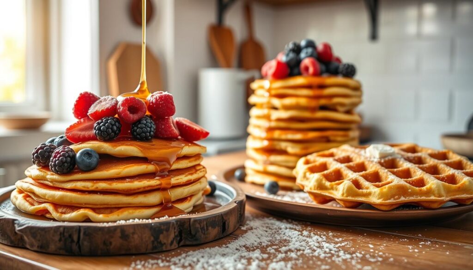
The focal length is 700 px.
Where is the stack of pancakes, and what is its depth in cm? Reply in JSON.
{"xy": [118, 183], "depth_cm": 43.2}
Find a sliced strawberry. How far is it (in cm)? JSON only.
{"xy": [191, 130], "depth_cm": 48.7}
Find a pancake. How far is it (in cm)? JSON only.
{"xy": [95, 213], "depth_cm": 42.9}
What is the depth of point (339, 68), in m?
0.643
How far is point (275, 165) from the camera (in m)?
0.633
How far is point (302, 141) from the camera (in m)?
0.637
